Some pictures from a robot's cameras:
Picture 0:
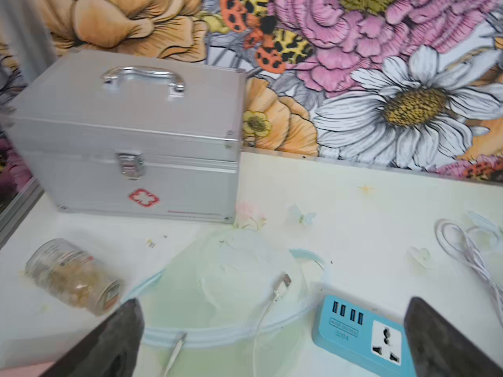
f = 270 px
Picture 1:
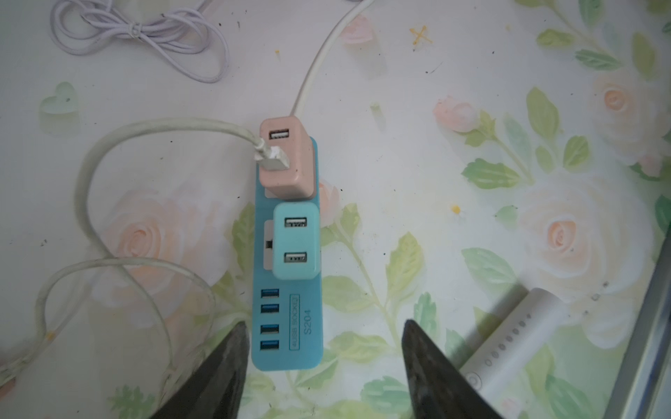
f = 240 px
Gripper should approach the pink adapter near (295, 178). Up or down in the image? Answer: Up
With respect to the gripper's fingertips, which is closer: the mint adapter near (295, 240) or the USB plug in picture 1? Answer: The mint adapter
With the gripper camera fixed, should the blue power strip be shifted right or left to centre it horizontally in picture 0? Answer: Left
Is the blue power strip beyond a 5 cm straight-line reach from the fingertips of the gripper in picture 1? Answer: Yes
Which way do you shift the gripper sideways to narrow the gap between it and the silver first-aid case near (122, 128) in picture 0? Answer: Left
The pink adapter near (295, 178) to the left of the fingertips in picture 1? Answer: Yes
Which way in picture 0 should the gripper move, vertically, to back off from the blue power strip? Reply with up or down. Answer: Up
